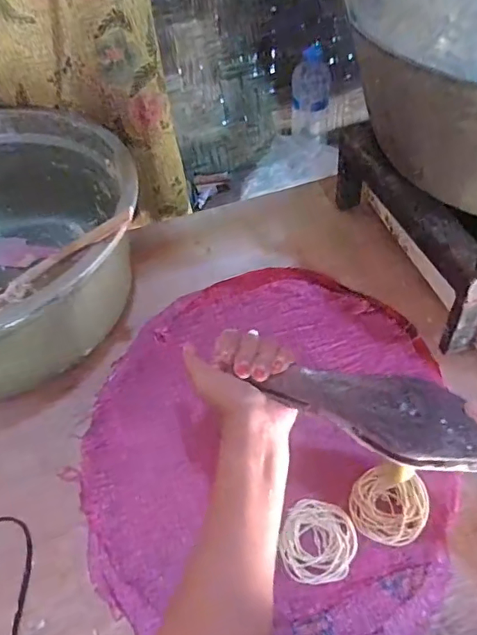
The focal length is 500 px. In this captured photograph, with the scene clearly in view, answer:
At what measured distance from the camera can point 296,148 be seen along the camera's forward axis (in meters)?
0.946

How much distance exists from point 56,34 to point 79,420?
49.1 cm

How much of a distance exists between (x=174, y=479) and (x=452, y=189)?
1.369ft

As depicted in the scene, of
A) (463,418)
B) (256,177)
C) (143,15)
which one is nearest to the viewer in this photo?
(463,418)

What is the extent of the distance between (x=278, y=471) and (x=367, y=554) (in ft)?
0.462

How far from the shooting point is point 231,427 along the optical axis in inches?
16.53

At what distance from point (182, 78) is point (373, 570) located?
0.780m

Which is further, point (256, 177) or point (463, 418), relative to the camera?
point (256, 177)

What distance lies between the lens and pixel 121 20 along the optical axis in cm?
66.8

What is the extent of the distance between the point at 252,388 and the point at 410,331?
0.282 meters

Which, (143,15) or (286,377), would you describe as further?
(143,15)

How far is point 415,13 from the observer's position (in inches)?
16.46

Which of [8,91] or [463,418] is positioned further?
[8,91]

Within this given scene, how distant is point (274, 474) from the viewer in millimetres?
408

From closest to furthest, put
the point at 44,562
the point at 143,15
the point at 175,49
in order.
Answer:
the point at 44,562 → the point at 143,15 → the point at 175,49

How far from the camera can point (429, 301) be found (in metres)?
0.661

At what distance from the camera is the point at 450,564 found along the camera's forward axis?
0.461 m

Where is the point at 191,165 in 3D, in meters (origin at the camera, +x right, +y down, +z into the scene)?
(-0.091, -0.293, 0.967)

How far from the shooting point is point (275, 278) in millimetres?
696

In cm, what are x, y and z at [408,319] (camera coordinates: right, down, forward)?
(22.1, 0.2, 65.4)

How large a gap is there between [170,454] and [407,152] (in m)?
0.417

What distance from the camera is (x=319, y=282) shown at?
68.8cm

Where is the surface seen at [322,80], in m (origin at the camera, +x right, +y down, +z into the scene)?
(0.147, -0.416, 0.880)
